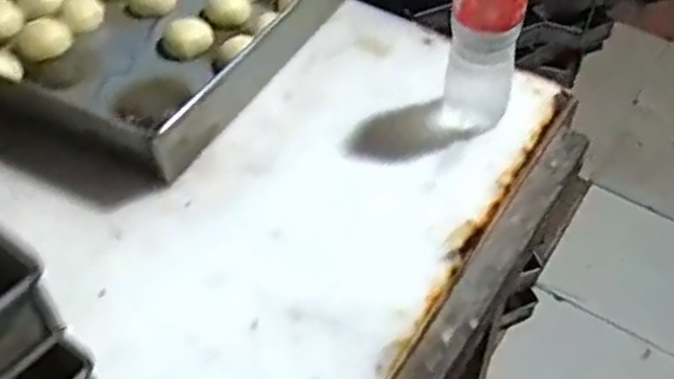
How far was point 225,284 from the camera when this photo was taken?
59.7 cm

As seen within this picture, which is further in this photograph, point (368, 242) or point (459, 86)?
point (459, 86)

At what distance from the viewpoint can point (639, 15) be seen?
2.364 metres

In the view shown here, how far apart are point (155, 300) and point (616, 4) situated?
2093 millimetres

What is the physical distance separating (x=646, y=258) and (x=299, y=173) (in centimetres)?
137.3

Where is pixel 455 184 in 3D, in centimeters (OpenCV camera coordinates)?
(10.9, -0.4, 65.8)

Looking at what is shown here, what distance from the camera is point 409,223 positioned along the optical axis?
0.626 m

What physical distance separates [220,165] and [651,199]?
4.710ft

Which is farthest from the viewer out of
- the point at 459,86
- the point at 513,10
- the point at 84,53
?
the point at 84,53

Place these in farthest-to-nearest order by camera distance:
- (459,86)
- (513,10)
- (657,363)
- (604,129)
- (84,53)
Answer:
(604,129) > (657,363) > (84,53) > (459,86) > (513,10)

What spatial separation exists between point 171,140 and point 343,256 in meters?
0.181

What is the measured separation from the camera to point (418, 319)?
1.867 feet

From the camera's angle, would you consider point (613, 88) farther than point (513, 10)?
Yes

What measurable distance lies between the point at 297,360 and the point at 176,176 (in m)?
0.206

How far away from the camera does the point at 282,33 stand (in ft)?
2.441

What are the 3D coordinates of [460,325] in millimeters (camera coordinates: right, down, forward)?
(99, 109, 580)

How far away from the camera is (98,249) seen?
0.609m

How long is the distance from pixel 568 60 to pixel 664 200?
0.518 meters

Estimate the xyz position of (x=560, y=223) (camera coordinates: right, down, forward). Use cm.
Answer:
(54.5, 8.2, 173.7)

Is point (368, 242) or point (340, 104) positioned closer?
point (368, 242)

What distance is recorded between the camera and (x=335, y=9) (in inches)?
32.34

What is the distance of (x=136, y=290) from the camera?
589 millimetres

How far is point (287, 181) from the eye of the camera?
666 mm
